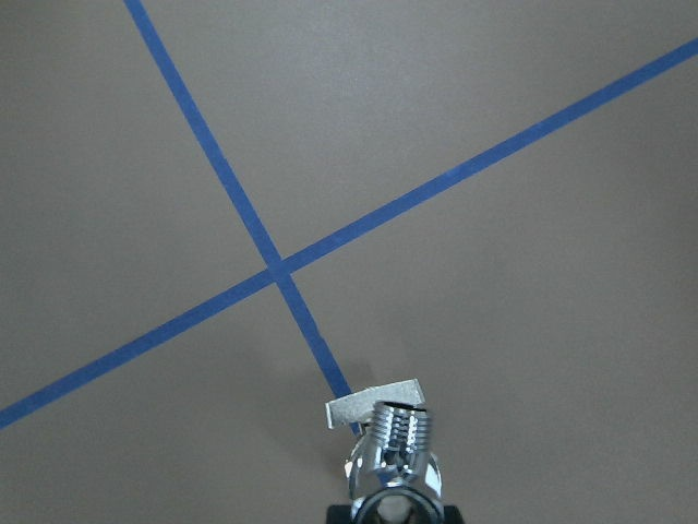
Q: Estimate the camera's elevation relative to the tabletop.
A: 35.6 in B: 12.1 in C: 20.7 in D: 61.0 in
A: B
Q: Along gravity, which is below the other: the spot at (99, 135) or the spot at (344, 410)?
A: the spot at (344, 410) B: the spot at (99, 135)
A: B
